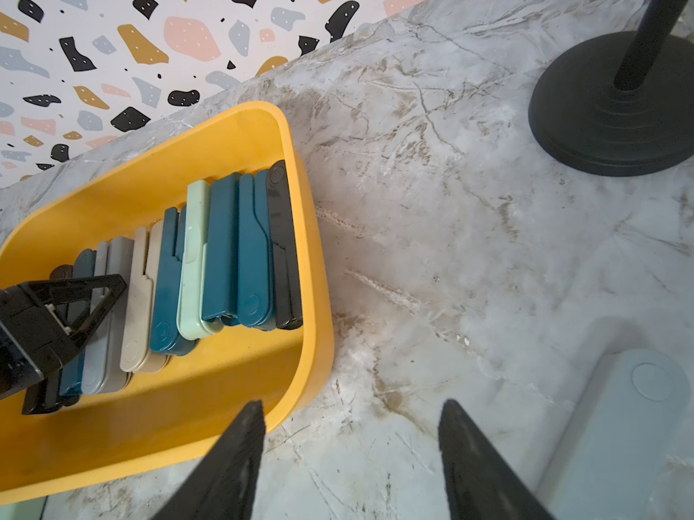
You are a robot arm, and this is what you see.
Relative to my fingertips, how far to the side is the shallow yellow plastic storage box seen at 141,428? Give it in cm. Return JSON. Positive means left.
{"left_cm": 18.9}

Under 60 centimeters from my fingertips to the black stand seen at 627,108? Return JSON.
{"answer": true}

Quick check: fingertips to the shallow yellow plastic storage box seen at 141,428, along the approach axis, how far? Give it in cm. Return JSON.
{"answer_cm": 11.3}

